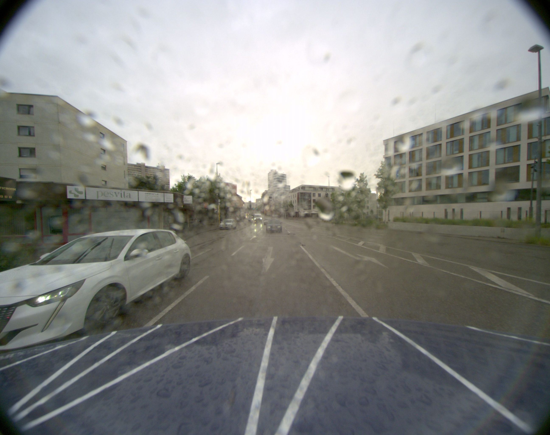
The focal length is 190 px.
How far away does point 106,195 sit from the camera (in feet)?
45.0

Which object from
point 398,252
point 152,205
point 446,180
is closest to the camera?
point 398,252

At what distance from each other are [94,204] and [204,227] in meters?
14.8

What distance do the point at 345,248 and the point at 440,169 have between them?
44.0 meters

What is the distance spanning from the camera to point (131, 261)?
138 inches

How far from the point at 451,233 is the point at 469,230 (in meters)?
1.18

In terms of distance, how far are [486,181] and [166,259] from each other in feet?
181

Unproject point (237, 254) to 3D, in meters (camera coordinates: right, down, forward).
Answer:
(-1.85, 1.66, 9.24)

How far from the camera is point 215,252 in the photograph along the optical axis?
1017 cm

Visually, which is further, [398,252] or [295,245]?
[295,245]

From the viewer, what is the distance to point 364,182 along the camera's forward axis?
26.2 m

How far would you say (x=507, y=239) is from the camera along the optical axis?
36.2 ft

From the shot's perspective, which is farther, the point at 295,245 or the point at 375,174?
the point at 375,174

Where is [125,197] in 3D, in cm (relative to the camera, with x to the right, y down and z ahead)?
(-1140, -166, 1462)

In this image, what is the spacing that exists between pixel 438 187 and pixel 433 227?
33556mm

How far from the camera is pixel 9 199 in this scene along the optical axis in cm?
862

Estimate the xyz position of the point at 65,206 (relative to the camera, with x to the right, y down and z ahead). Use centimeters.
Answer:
(-1413, -86, 1295)

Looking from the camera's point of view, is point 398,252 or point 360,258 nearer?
point 360,258

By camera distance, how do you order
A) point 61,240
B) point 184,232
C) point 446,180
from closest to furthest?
point 61,240, point 184,232, point 446,180

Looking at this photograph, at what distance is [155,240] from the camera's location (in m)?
4.61

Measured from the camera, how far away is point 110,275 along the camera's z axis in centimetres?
317

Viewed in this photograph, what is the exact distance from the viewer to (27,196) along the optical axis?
11.5 meters

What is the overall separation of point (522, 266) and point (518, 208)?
41.1 meters
